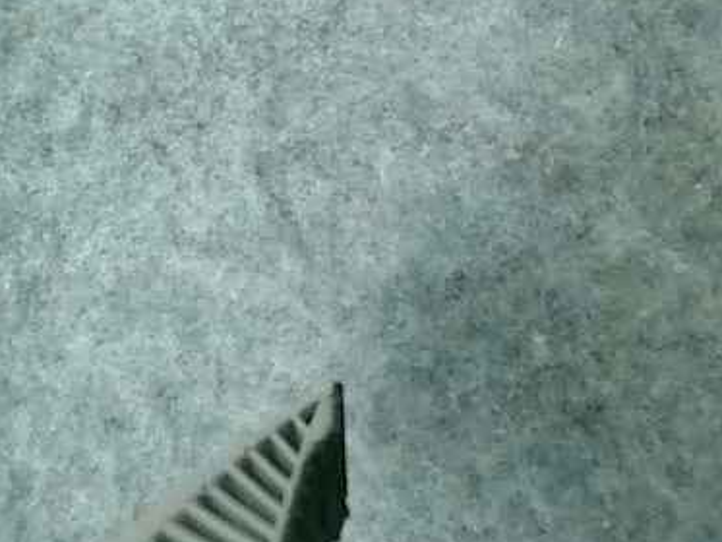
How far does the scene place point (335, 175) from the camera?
0.529 ft

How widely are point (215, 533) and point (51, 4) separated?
0.393 ft

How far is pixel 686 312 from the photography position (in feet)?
0.489

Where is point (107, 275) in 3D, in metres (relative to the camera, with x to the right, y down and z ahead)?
(-0.046, 0.001, 0.166)

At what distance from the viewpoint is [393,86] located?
0.530ft

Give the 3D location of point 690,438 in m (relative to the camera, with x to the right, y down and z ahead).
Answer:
(0.056, 0.029, 0.147)

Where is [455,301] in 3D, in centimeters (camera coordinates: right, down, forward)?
(1.7, 0.5, 15.5)

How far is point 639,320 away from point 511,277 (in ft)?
0.077

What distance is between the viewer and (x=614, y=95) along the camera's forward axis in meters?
0.155

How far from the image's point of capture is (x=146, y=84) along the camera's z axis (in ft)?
0.556

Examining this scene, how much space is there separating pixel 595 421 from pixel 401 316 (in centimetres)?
3.8

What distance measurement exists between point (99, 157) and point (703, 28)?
11.3cm

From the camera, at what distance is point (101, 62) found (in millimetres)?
171

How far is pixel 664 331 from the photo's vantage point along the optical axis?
0.490ft

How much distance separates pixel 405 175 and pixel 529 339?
3.7 centimetres

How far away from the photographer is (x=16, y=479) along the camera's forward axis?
0.163m

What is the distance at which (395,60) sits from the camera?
0.532 ft

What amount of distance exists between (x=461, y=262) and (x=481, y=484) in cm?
3.9
